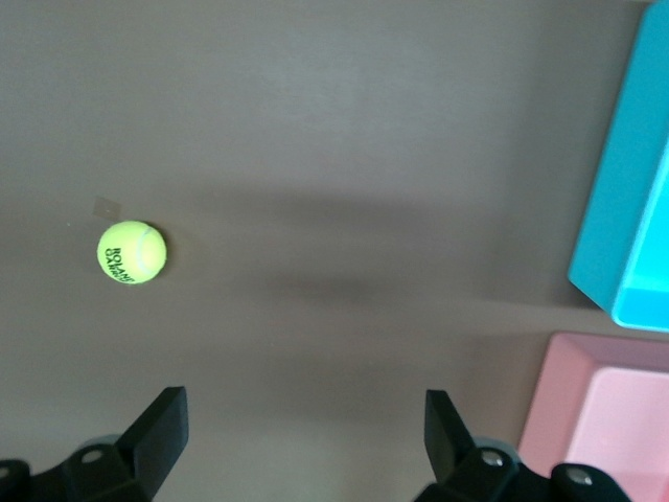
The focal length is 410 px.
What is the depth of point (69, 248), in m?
0.475
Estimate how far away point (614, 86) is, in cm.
43.0
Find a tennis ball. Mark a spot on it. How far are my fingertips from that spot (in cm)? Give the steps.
Where the fingertips would meet: pixel (310, 400), depth ≈ 16.4 cm
Tennis ball: pixel (132, 251), depth ≈ 41.4 cm
Forward = object depth - fingertip depth = 41.4 - 16.4 = 25.0 cm
Right of the fingertips ≈ -20.0 cm
Down from the fingertips ≈ -6.1 cm
Total distance = √(forward² + right² + down²) = √(25.0² + (-20.0)² + (-6.1)²) = 32.6 cm
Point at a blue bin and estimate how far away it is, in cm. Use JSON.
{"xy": [627, 209], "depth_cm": 39.7}
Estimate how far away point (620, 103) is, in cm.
43.1
